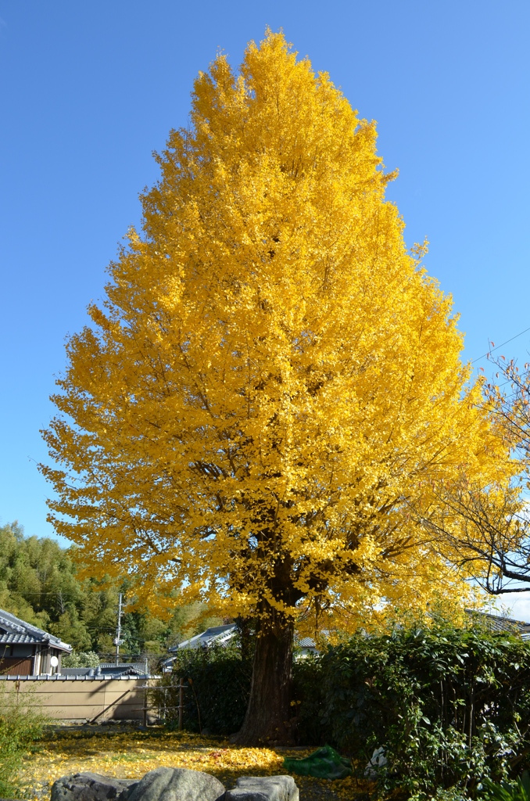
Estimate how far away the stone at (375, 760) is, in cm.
566.4
